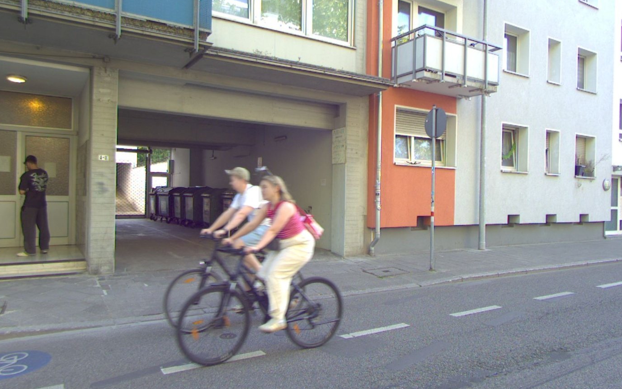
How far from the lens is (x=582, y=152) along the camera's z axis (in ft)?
51.3

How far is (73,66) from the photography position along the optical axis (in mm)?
7360

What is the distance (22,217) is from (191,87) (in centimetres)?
378

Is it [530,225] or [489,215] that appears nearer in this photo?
[489,215]

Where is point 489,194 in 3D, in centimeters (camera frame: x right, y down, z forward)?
(499, 0, 1264)

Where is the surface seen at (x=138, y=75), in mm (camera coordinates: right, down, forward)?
(-3222, -2124, 8151)

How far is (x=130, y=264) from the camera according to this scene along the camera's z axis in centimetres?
790

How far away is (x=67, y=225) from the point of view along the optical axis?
9.28 meters

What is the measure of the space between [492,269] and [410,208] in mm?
2494

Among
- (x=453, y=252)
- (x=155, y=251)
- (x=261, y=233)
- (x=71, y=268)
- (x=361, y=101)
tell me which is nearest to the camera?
(x=261, y=233)

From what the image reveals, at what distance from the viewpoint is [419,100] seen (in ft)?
36.2

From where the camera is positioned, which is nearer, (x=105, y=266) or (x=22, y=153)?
(x=105, y=266)

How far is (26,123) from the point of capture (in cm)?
888

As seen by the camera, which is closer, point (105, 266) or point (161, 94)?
point (105, 266)

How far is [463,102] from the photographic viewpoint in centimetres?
1192

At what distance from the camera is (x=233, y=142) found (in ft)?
49.0

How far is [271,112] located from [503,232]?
798cm

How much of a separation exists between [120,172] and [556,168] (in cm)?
2919

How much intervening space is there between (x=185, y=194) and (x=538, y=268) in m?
11.6

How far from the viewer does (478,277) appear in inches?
333

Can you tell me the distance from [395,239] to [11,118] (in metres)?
8.77

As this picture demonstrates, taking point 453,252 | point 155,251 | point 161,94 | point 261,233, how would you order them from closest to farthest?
point 261,233 → point 161,94 → point 155,251 → point 453,252

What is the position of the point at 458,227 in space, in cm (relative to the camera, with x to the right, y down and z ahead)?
(399, 85, 1220)
